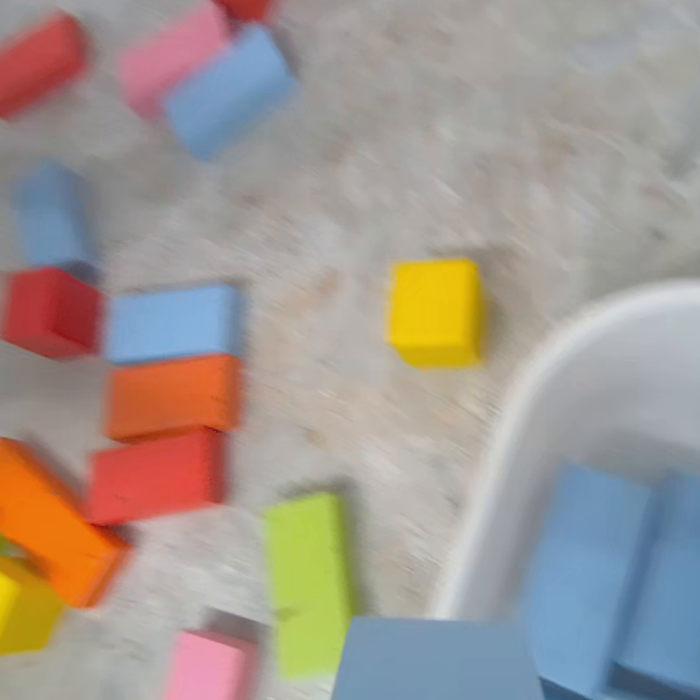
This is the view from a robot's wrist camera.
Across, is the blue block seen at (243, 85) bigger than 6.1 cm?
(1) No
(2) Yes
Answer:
(1) No
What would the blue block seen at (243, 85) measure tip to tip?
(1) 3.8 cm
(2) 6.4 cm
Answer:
(2) 6.4 cm
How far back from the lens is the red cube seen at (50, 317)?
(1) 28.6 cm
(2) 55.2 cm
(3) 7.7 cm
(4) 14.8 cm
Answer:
(1) 28.6 cm
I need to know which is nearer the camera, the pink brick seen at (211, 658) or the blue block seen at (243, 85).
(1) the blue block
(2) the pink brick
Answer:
(2) the pink brick
